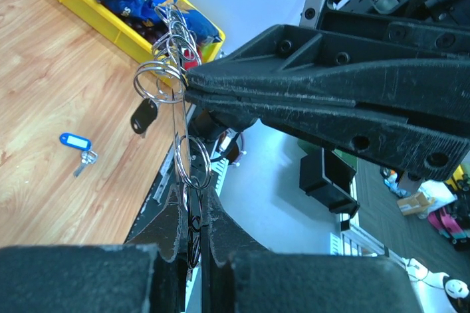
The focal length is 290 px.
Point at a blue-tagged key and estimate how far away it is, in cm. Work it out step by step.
Location: (70, 139)
Edge pixels: (60, 136), (91, 146)
Apparent span = √((91 - 60)² + (146 - 136)²) = 33 px
True span ≈ 4.8 cm
Distance = focal length · true span / apparent span = 290 · 4.8 / 33 = 42.2 cm
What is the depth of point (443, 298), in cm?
70.7
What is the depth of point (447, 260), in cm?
295.0
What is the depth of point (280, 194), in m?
0.683
